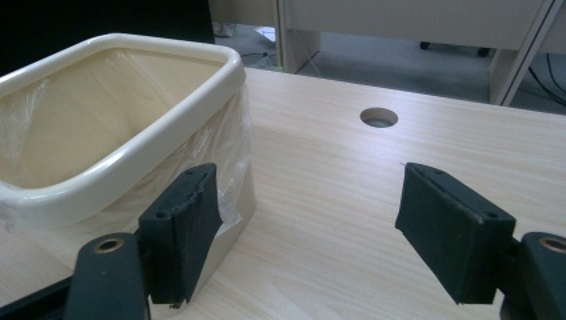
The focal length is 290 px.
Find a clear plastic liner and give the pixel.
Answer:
[230, 156]

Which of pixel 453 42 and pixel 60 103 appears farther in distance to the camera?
pixel 453 42

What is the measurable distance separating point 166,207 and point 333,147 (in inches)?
11.63

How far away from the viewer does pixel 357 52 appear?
6.961ft

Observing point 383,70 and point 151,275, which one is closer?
point 151,275

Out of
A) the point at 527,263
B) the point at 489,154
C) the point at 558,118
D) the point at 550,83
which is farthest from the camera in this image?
the point at 550,83

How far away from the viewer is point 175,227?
0.07 metres

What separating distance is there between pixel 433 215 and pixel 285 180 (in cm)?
23.6

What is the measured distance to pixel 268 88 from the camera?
470 millimetres

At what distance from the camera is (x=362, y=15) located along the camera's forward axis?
1.42 m

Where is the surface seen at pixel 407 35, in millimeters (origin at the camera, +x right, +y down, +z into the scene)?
(607, -604, 1398)

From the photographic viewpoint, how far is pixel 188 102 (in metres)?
0.16

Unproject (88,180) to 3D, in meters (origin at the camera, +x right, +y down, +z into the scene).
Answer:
(-0.081, 0.009, 0.120)

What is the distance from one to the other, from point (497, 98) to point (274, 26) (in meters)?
1.21

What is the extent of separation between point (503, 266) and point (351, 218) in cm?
20.9

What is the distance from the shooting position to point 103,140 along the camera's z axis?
272mm

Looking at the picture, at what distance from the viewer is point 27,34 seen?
0.83 meters

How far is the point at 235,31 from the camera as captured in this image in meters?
2.58
